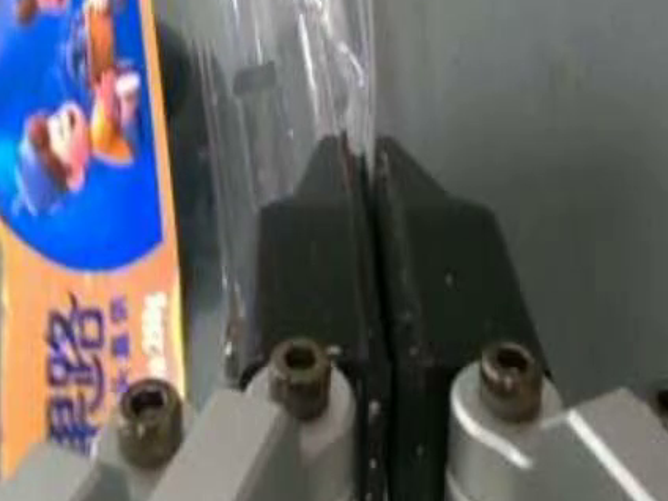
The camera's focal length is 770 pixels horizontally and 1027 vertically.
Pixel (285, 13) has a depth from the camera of 6.1 inches.
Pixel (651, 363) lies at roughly 4.7 inches from the camera.
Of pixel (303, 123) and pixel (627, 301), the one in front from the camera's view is pixel (627, 301).
